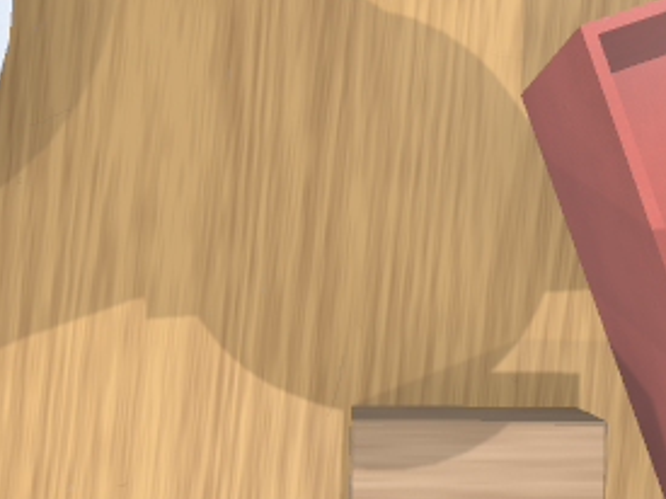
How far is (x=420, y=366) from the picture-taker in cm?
31.4

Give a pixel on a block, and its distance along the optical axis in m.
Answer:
[475,497], 0.272 m

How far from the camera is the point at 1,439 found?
1.032ft

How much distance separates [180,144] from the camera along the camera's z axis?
0.318 m

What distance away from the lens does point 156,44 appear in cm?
32.0

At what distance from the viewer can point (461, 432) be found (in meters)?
0.273

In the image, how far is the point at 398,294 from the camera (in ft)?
1.033

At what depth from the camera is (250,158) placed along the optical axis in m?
0.318
